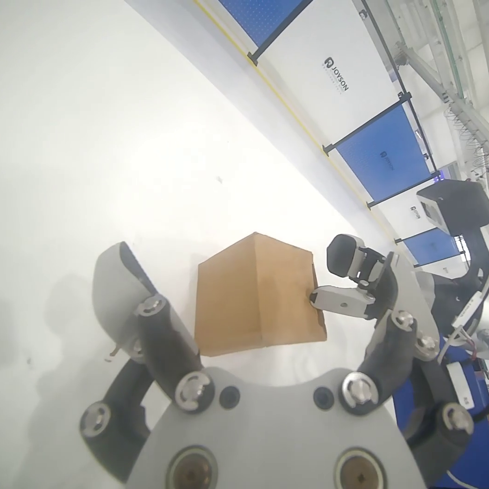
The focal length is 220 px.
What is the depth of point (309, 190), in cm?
49.1
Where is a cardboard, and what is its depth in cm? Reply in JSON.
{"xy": [255, 287], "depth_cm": 15.5}
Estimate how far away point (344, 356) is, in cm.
35.4
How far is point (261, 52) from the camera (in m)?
2.38
